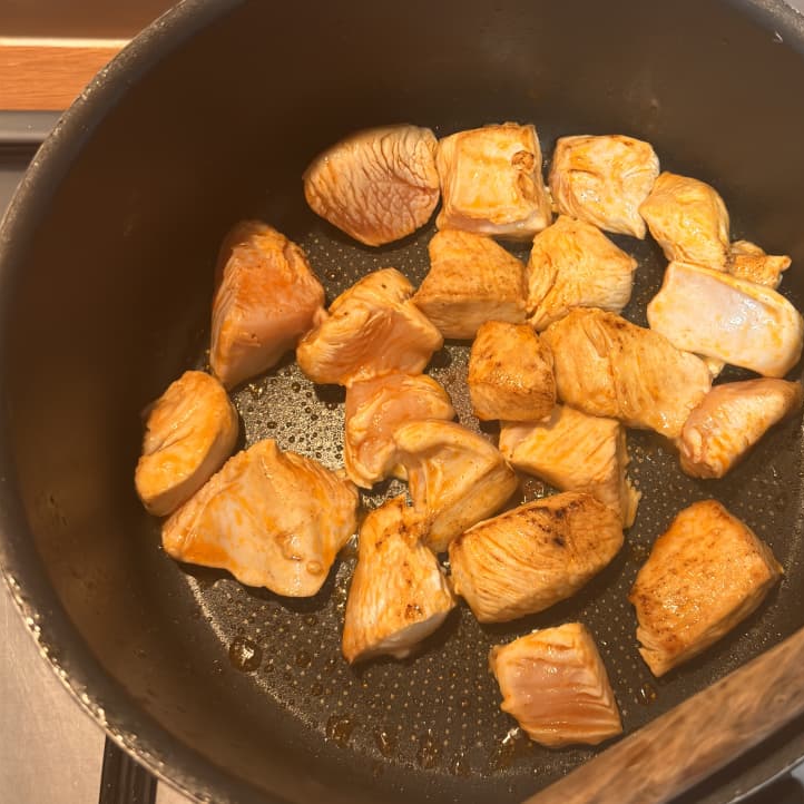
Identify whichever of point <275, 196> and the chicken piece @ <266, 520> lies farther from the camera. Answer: Point <275, 196>.
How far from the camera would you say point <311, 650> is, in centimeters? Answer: About 23.9 cm.
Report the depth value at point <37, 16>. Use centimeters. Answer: About 27.7 cm.
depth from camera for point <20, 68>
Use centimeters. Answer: About 27.9 cm.
